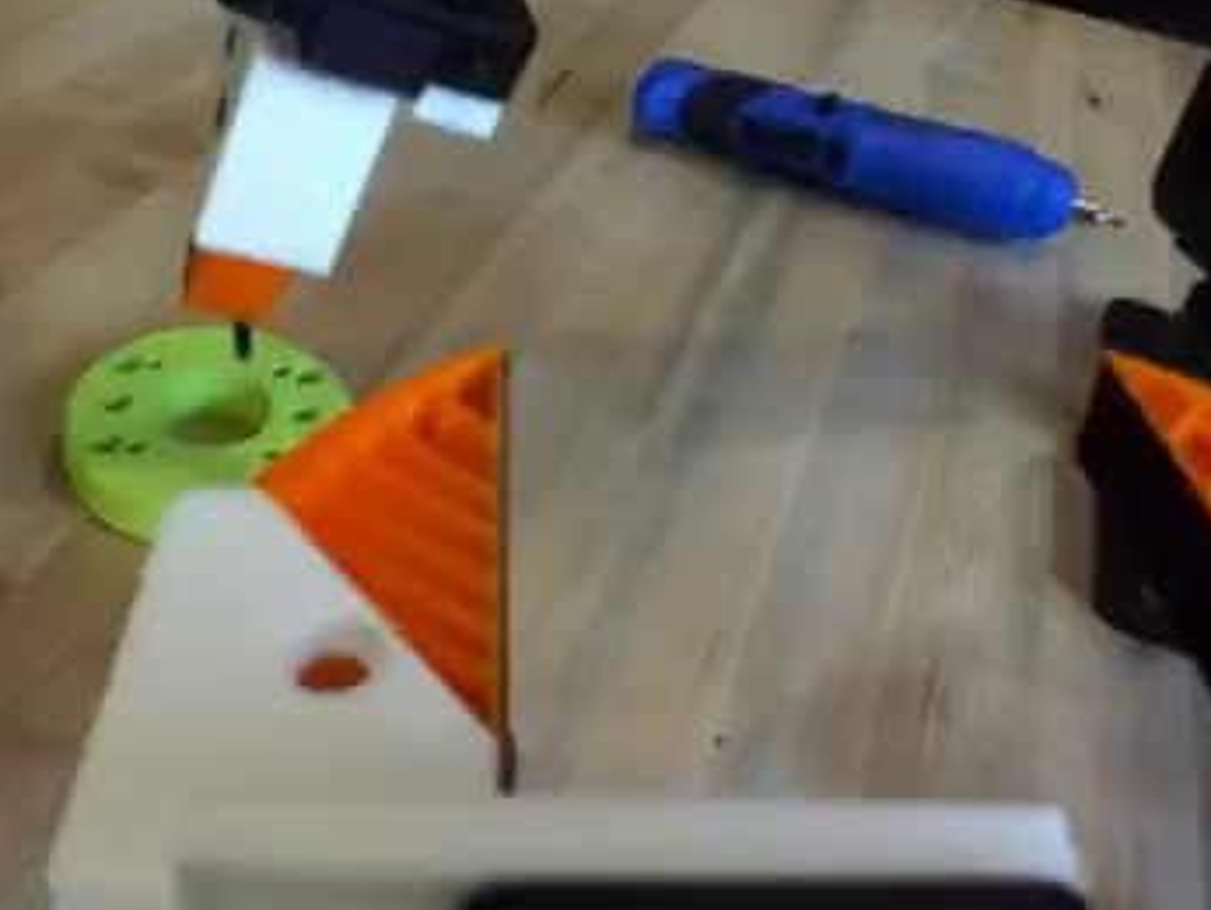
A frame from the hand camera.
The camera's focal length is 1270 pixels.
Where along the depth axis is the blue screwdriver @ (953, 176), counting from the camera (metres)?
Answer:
approx. 0.58 metres
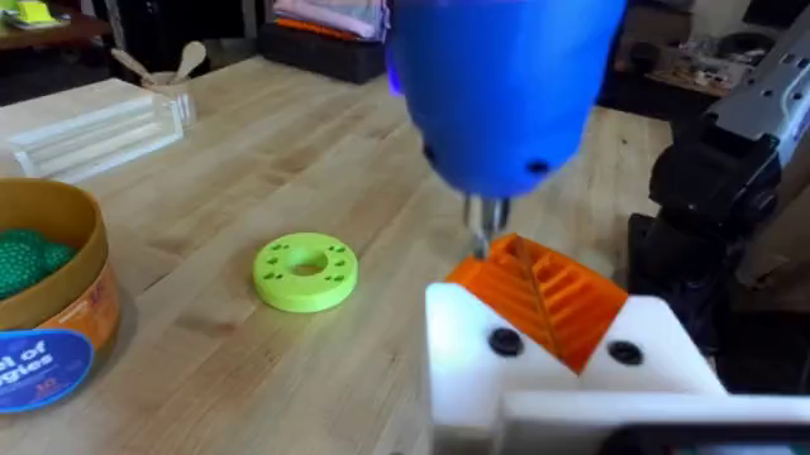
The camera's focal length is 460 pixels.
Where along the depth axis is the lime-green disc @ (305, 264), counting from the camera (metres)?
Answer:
approx. 0.42 metres
